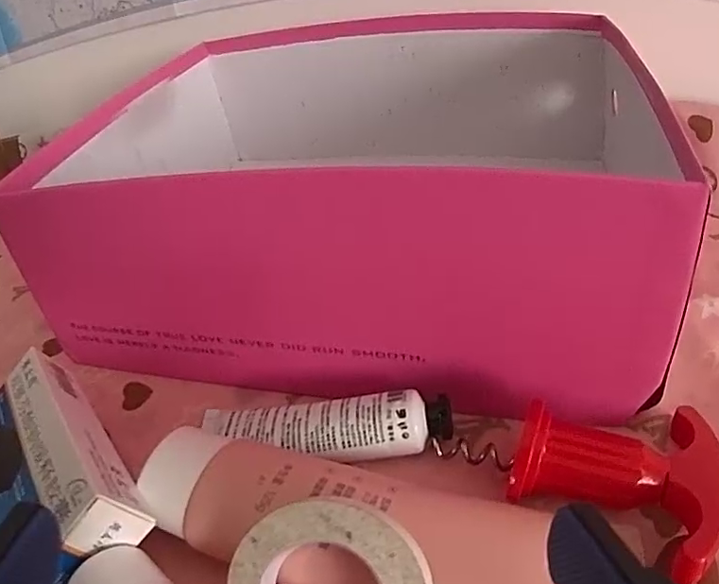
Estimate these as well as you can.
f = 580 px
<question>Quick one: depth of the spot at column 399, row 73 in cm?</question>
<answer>38.6 cm</answer>
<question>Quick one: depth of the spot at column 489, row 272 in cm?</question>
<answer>18.2 cm</answer>
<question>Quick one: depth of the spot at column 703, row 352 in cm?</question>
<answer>23.2 cm</answer>
